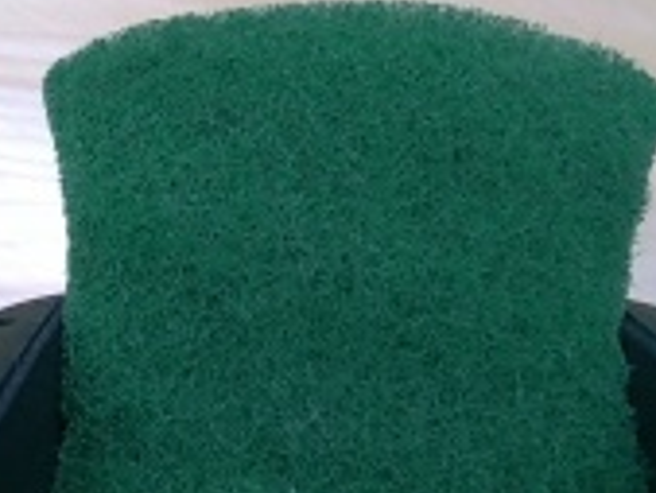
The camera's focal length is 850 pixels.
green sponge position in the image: (355, 425)
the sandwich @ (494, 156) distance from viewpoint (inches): Sandwich not found.
